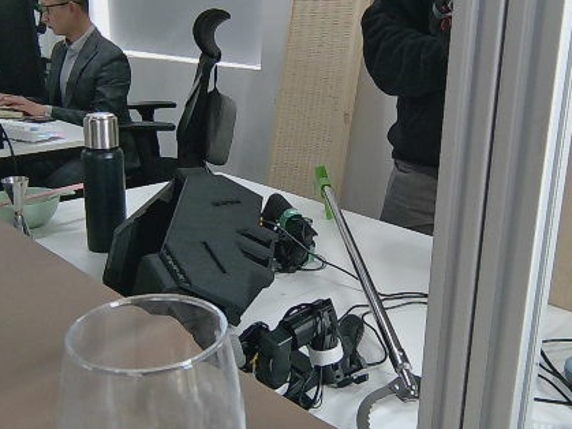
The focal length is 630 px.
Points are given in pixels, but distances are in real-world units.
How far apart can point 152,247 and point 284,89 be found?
2.005 metres

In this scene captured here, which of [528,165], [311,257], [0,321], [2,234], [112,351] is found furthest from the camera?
[311,257]

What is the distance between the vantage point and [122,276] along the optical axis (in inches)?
31.54

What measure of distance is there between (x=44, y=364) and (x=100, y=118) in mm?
573

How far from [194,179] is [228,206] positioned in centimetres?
6.2

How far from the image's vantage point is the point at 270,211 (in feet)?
3.538

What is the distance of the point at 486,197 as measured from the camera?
1.146 feet

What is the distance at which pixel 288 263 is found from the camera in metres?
1.068

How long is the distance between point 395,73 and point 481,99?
94.8cm

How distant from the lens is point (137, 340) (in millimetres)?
287

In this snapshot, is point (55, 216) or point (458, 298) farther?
point (55, 216)

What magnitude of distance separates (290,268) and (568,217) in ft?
1.469

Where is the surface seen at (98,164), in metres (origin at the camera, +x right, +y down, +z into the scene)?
(-0.321, -0.086, 1.097)

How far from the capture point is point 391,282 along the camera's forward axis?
1047 millimetres

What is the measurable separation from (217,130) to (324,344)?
2140 millimetres

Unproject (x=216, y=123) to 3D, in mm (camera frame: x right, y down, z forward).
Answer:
(-299, -391, 2715)

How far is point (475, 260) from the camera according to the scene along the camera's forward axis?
1.180 ft

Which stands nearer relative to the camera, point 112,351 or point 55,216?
point 112,351

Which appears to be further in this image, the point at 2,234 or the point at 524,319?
the point at 2,234

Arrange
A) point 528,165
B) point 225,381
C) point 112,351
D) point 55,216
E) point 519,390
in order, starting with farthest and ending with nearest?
point 55,216 → point 519,390 → point 528,165 → point 112,351 → point 225,381

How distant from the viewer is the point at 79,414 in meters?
0.239

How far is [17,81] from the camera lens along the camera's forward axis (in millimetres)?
1972

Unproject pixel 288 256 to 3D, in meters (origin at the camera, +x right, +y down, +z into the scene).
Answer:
(0.005, 0.070, 1.064)
